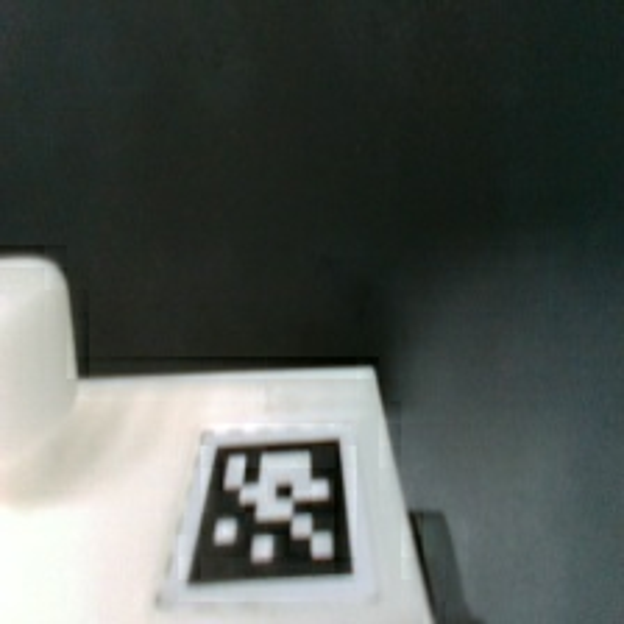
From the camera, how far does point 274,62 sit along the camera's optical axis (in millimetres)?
88

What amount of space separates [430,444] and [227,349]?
0.048 m

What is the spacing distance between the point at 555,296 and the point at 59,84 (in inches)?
4.18

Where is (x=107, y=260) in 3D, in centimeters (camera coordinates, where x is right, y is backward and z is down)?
(-4.5, -9.6, -0.6)

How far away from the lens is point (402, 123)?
89mm

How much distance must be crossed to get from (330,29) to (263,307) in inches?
1.39

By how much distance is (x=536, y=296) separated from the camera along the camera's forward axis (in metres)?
0.094

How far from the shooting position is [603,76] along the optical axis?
0.087 meters

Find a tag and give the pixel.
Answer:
(274,508)

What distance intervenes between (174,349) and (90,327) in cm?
1.9

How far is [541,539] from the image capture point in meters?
0.103

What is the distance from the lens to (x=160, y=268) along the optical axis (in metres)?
0.096

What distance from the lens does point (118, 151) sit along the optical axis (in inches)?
3.61

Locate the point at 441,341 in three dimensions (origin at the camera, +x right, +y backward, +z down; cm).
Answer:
(2.7, -9.6, 0.4)

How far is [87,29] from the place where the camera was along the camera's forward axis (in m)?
0.088
